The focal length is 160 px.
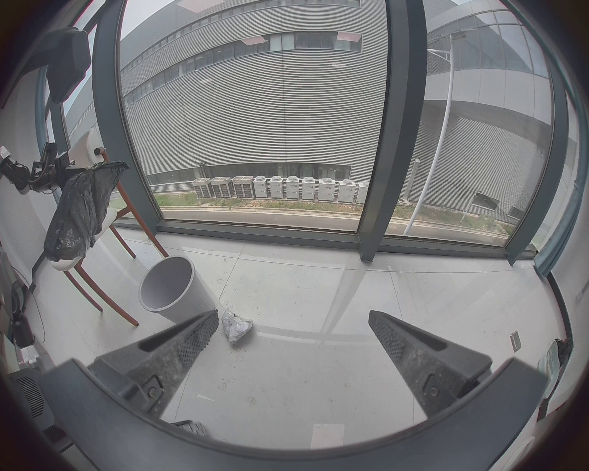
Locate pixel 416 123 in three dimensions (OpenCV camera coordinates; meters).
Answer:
(0.387, -0.354, 0.357)

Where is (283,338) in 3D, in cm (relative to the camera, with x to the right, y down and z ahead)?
(-3.8, 37.6, 52.6)

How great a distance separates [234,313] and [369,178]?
0.835m

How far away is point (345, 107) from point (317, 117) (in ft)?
0.387

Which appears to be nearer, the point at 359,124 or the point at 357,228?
the point at 359,124

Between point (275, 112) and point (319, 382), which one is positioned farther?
point (275, 112)

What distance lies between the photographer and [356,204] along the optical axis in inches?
29.91

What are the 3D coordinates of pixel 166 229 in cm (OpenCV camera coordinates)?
(-93.2, -4.8, 97.8)

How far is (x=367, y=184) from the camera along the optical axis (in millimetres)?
686

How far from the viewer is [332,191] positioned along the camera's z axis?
73.7 centimetres

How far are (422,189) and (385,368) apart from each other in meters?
0.809

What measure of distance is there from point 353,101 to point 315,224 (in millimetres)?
617

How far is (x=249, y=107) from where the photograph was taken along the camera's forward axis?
0.540 meters

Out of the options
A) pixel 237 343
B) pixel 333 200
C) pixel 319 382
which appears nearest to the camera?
pixel 319 382

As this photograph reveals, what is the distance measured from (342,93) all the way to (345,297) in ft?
2.723

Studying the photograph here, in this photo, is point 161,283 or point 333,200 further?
point 333,200

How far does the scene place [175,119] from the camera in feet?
1.897

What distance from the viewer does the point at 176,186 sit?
83.0 cm

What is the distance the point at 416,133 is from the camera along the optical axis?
14.79 inches

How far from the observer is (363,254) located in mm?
754

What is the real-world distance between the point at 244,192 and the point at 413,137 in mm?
772

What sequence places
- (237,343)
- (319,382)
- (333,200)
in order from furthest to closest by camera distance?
1. (333,200)
2. (237,343)
3. (319,382)

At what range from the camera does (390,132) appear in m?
0.457
